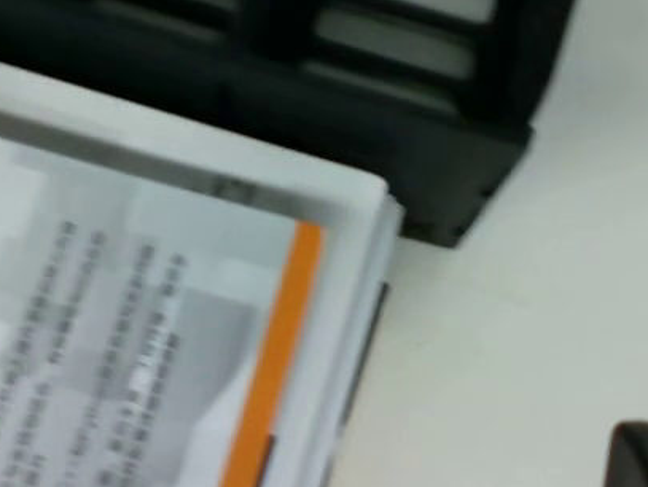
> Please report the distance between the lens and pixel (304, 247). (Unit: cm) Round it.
26 cm
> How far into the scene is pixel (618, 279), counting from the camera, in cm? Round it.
35 cm
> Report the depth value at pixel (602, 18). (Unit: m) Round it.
0.38 m
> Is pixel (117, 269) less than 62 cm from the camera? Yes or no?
Yes
